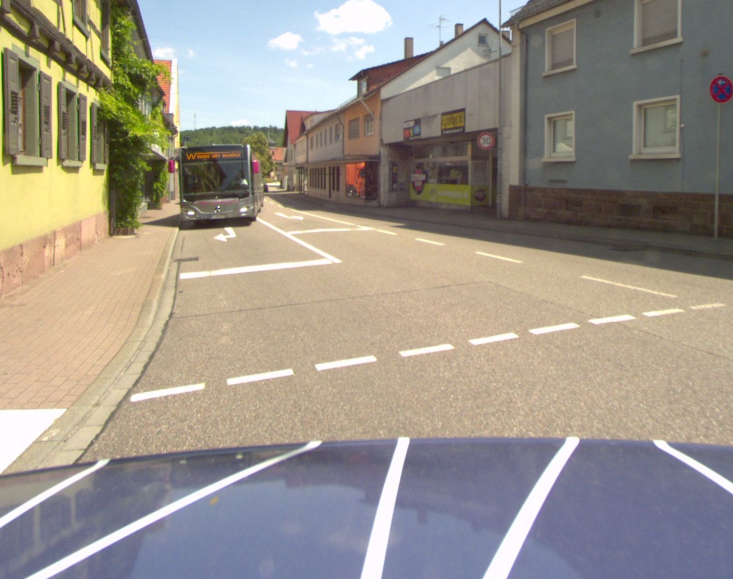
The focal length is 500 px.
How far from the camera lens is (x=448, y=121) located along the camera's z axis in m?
20.2

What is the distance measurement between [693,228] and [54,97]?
1321 cm

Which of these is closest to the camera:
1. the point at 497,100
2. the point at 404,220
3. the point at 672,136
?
the point at 672,136

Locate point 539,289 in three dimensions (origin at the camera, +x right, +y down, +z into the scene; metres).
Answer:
(2.55, -0.01, 7.25)

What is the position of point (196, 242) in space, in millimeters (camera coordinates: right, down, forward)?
(-4900, -1445, 15088)

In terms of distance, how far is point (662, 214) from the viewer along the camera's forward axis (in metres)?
11.6

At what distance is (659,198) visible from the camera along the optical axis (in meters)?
11.4

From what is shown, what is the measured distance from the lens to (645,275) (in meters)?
7.92

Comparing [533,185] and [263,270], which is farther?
[533,185]

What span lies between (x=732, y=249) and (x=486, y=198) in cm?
1326

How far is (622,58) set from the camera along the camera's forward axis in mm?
11634

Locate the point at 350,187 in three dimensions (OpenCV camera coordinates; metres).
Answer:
(-1.05, -7.10, 34.35)

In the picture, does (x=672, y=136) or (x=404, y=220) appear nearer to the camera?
(x=672, y=136)

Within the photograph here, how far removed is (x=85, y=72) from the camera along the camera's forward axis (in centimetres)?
1168

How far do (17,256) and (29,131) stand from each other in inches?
78.1

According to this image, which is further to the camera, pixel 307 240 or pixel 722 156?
pixel 307 240

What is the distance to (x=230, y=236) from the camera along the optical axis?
52.2 feet

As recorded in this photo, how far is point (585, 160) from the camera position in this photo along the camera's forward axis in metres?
13.4

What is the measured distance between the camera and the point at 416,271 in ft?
29.3

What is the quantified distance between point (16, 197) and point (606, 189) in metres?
12.8

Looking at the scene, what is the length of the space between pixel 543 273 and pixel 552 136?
812 cm

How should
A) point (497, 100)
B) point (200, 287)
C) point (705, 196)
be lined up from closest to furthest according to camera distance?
1. point (200, 287)
2. point (705, 196)
3. point (497, 100)

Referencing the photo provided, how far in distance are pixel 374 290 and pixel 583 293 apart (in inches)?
119
